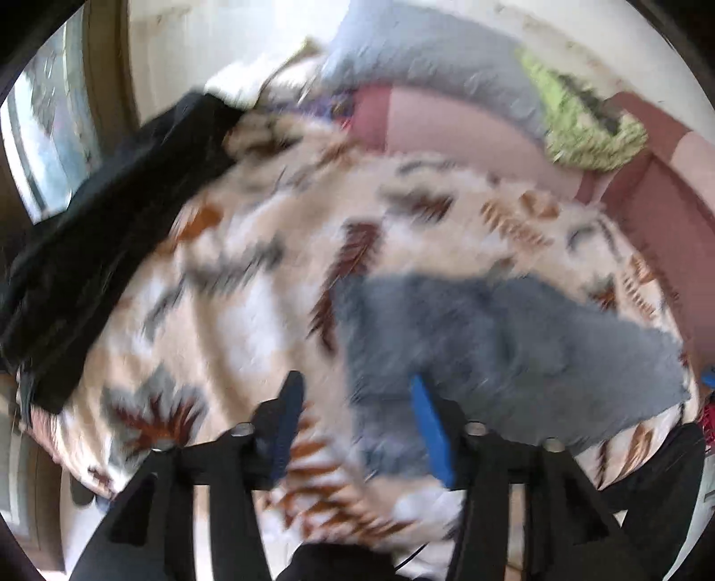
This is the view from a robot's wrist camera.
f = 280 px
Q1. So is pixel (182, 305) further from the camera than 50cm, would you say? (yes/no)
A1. no

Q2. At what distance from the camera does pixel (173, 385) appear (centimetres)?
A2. 19.0cm.

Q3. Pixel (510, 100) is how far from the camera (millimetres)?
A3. 458mm.

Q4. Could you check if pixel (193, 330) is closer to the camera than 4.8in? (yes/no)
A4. no

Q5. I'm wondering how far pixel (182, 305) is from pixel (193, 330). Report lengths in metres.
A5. roughly 0.036m

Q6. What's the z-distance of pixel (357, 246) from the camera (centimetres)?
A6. Around 33.4cm.

